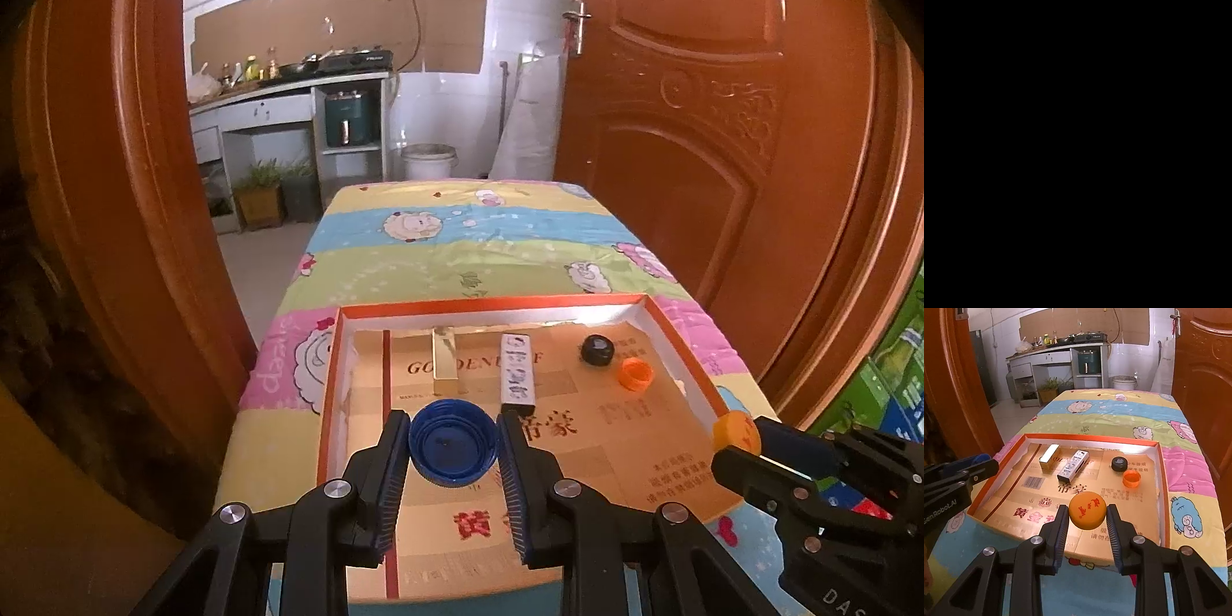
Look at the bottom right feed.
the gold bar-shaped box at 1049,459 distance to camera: 300 millimetres
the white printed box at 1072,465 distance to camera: 288 millimetres
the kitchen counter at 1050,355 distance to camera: 1408 millimetres
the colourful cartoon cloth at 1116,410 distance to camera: 473 millimetres
